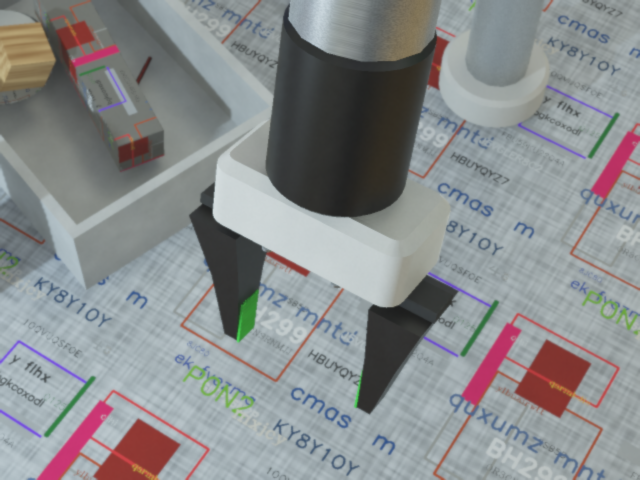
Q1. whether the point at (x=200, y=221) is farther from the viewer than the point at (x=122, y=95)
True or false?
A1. False.

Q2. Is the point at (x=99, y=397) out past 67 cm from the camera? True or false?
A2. True.

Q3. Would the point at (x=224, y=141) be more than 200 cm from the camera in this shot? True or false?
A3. False.

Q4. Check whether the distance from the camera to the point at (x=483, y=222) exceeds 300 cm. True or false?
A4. False.

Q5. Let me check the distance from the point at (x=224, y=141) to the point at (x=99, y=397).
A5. 21.8 cm.

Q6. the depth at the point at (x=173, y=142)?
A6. 107.9 cm.

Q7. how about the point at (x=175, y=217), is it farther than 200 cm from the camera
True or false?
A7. False.

